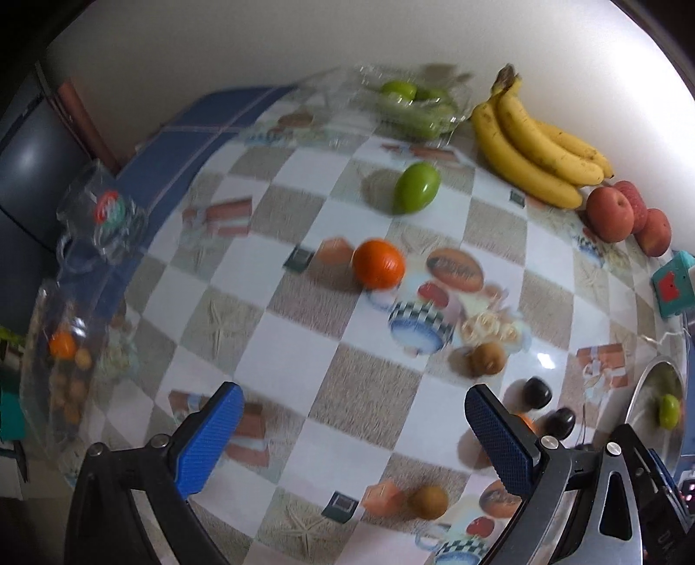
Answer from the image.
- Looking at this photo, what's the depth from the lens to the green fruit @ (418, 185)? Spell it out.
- eight inches
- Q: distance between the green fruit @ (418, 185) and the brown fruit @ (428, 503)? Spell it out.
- ten inches
